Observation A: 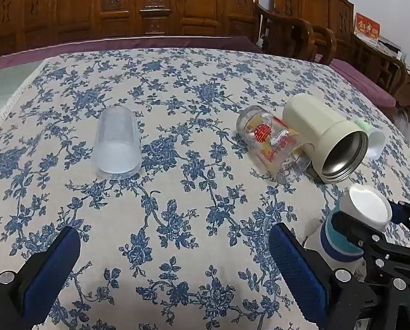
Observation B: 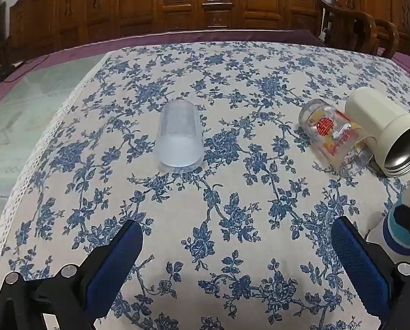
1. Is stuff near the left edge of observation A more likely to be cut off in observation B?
no
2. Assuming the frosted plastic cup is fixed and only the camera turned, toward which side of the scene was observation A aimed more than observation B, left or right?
right
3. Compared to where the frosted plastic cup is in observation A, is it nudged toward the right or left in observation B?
right
